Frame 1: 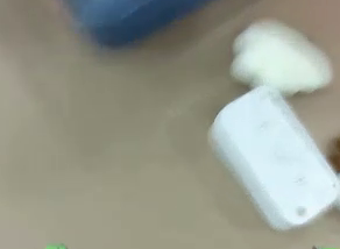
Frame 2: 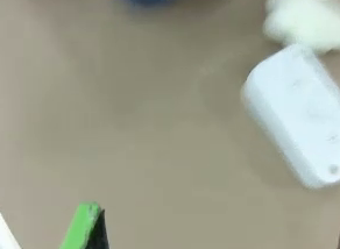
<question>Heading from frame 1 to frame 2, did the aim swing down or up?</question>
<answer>down</answer>
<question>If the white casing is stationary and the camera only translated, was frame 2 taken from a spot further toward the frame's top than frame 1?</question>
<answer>no</answer>
